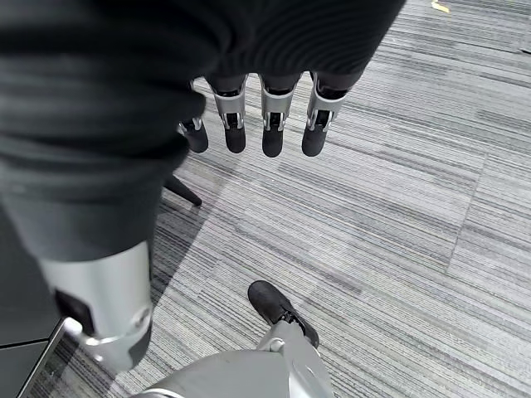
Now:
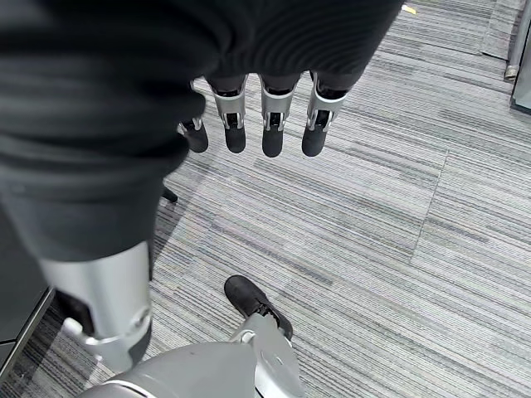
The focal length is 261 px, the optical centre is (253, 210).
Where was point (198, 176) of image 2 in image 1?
[222, 180]
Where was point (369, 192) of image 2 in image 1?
[400, 197]
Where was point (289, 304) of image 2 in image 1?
[315, 312]
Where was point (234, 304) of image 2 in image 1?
[258, 310]
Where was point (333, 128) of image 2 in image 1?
[360, 131]
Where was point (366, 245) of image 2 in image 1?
[397, 253]
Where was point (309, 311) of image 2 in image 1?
[336, 320]
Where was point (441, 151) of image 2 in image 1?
[479, 154]
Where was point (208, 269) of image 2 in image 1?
[232, 274]
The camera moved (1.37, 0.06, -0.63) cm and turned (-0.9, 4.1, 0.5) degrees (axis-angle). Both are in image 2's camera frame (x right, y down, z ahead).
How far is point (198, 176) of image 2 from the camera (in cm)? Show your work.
In image 1: (222, 180)
Lens distortion: small
With the camera's turn undone = (222, 180) rotated by (0.9, -4.1, -0.5) degrees = (203, 176)
Shift in x = 203 - 198 = 5 px, too small to triangulate
Depth by eye ≈ 71.1 cm
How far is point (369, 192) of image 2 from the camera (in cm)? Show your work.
In image 1: (400, 197)
Lens distortion: small
With the camera's turn undone = (400, 197) rotated by (0.9, -4.1, -0.5) degrees = (376, 192)
Shift in x = 376 - 369 = 7 px, too small to triangulate
Depth by eye ≈ 62.4 cm
